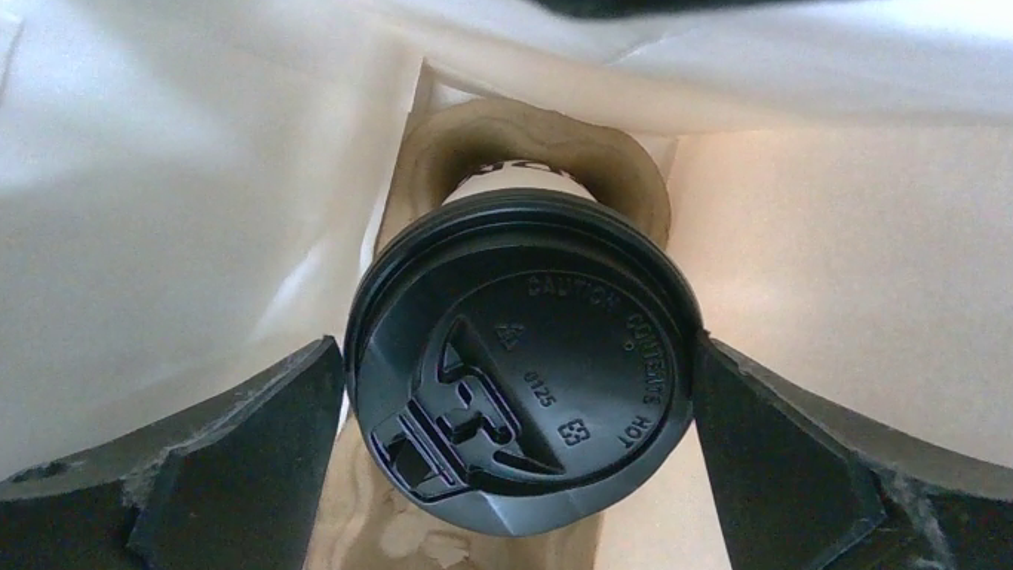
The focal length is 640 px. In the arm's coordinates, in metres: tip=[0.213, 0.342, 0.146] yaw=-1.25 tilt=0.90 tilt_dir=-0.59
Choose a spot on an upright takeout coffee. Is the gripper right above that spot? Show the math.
Upright takeout coffee: pixel (525, 397)
Going straight down, the gripper lands at: (515, 351)
Gap right in the picture: about -0.008 m
Gap up in the picture: about -0.003 m
Picture right, in the arm's axes = (cos(yaw), sin(yaw)) = (cos(-1.25), sin(-1.25)) = (0.315, -0.949)
Picture up, in the arm's axes = (-sin(yaw), cos(yaw)) = (0.949, 0.315)
Move = gap right * picture right + gap up * picture up = -0.008 * (0.315, -0.949) + (-0.003) * (0.949, 0.315) = (-0.005, 0.007) m
New position = tip + move = (0.213, 0.342) + (-0.005, 0.007) = (0.208, 0.349) m
Distance to move = sqrt((-0.005)^2 + 0.007^2) = 0.009 m
Lined up (within 0.02 m)? 0.009 < 0.02, so yes
